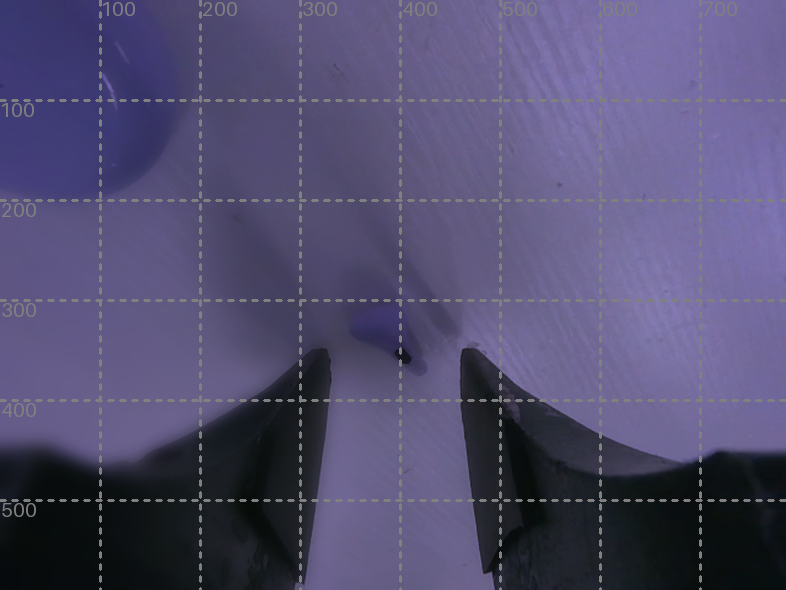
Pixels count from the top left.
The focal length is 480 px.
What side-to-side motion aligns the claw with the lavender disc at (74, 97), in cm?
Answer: Left: 5.6 centimetres
